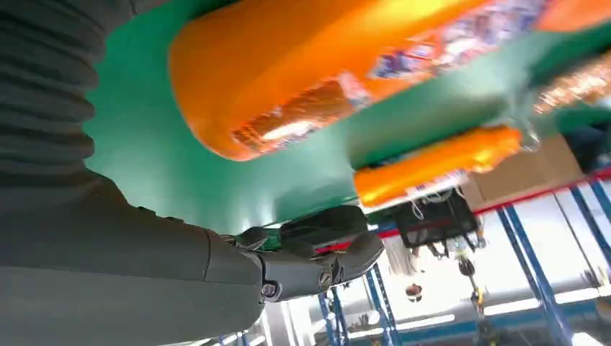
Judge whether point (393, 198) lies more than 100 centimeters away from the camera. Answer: nope
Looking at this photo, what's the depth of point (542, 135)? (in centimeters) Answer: approximately 68.5 centimeters
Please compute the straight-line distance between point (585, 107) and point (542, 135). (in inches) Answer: approximately 5.1 inches
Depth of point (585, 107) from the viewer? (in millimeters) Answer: approximately 561 millimeters
